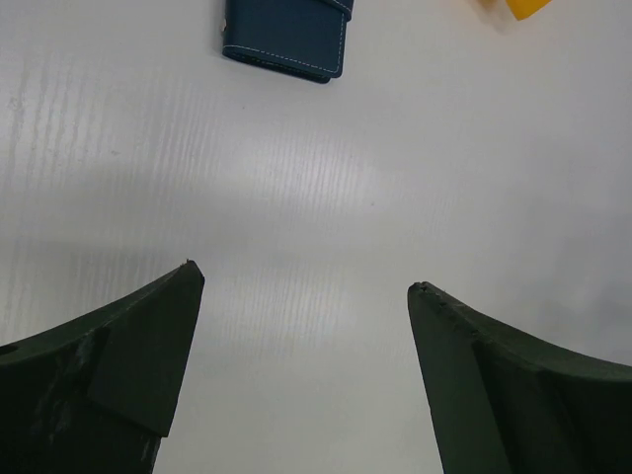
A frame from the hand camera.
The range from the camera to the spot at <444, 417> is 10.7cm.
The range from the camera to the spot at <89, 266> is 21.2cm.
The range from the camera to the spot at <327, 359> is 30.2cm.
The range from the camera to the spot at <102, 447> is 8.4cm.
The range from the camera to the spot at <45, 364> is 6.8cm.
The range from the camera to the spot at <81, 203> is 20.5cm.
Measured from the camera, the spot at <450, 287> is 35.9cm away.
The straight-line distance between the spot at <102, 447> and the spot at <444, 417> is 8.6cm.
